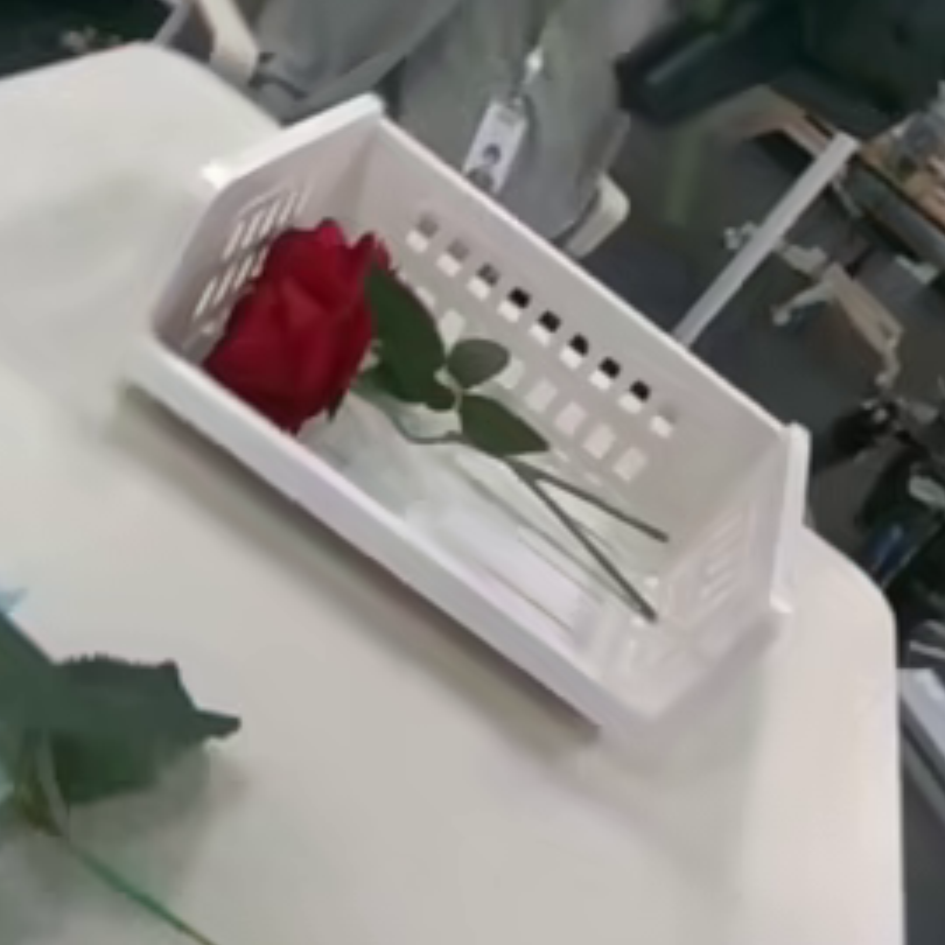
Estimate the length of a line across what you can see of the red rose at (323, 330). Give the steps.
True size ~ 7.1 cm
Endpoints: (249, 287), (367, 356)
Size in the image = sqrt((367 - 249)**2 + (356 - 287)**2) = 137 px
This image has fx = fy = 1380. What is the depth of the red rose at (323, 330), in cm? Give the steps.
Distance = focal length * true size / size in the image = 1380 * 7.1 / 137 = 71.5 cm
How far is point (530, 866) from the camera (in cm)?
62.8
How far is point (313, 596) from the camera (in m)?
0.68
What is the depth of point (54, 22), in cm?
228.9
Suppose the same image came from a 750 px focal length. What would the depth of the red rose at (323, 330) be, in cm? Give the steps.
Distance = focal length * true size / size in the image = 750 * 7.1 / 137 = 38.9 cm
